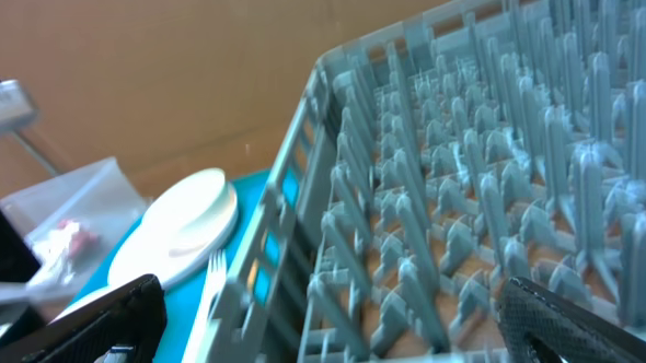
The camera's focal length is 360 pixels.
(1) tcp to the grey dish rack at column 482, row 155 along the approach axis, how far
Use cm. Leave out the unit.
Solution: 22.9
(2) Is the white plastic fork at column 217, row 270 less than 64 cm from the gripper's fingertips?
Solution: Yes.
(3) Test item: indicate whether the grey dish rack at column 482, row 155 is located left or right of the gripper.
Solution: right
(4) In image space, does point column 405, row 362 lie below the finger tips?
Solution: Yes.
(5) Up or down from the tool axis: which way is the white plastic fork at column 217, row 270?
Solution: down
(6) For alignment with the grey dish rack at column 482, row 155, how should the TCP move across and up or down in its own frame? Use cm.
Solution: right 13.7; down 5.7
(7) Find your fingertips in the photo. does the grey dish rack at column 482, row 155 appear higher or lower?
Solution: Higher.
